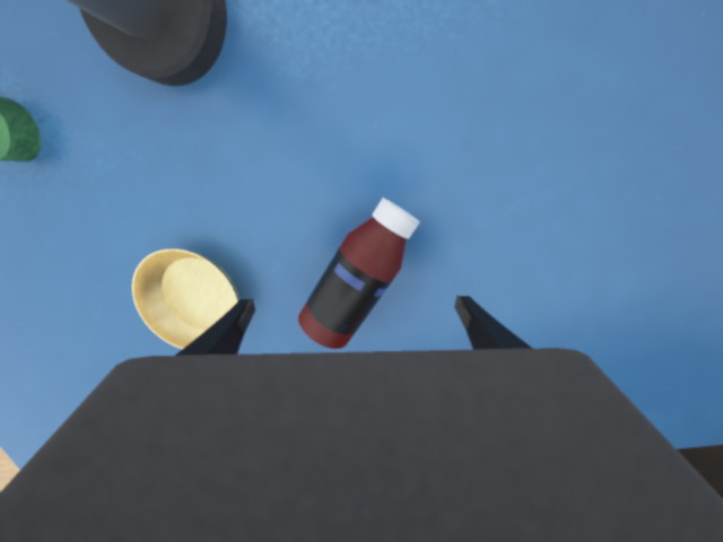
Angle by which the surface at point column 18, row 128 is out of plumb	0°
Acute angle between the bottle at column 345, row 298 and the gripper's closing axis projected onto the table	58°
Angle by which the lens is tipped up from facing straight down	19°
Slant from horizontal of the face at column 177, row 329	52°
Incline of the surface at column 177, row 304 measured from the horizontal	0°
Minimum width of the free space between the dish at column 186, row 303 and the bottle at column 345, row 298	5.3 centimetres
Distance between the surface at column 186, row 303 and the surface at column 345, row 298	16.4 centimetres
